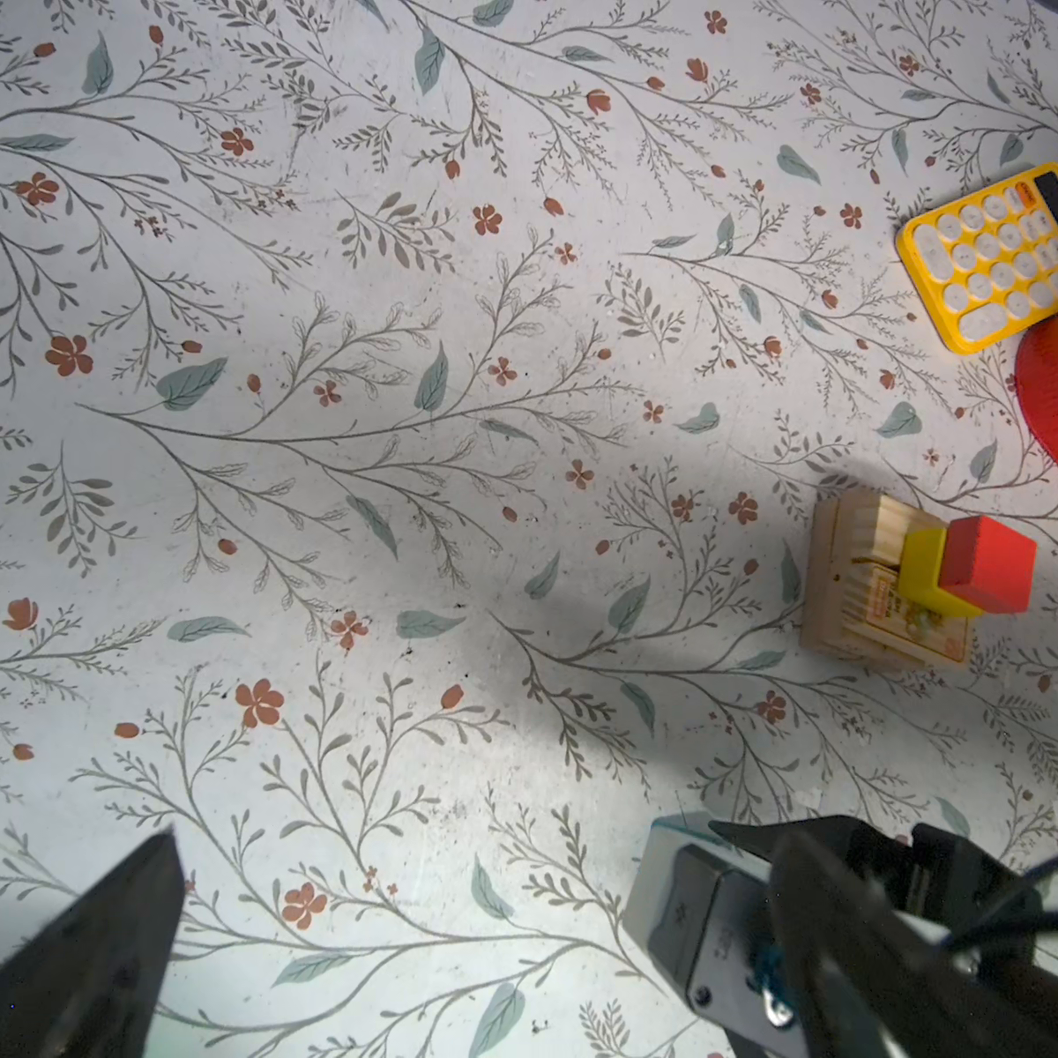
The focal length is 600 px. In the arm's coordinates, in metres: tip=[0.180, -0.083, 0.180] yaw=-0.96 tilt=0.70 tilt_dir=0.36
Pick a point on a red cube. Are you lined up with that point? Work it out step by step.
Red cube: at (988, 553)
Where the gripper would land if it went straight down: (387, 742)
Gap right in the picture ≈ 0.244 m
Gap up in the picture ≈ 0.071 m
Picture right, in the arm's axes = (cos(yaw), sin(yaw)) = (cos(-0.96), sin(-0.96)) = (0.574, -0.819)
Picture up, in the arm's axes = (-sin(yaw), cos(yaw)) = (0.819, 0.574)
Move = gap right × picture right + gap up × picture up = 0.244 × (0.574, -0.819) + 0.071 × (0.819, 0.574) = (0.198, -0.159) m
New position = tip + move = (0.180, -0.083) + (0.198, -0.159) = (0.378, -0.242) m
Distance to move = √(0.198² + (-0.159)²) = 0.254 m
Lined up (within 0.02 m)? 0.254 ≥ 0.02, so no
